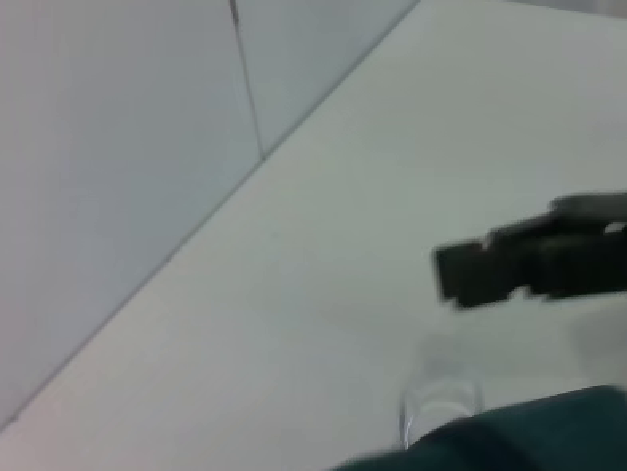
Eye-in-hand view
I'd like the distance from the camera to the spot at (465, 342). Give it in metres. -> I'd estimate 0.524 m.
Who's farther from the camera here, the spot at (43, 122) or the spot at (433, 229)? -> The spot at (433, 229) is further away.
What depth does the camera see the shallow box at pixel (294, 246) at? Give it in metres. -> I can't spot any shallow box.
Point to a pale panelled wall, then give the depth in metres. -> (66, 93), 0.478 m
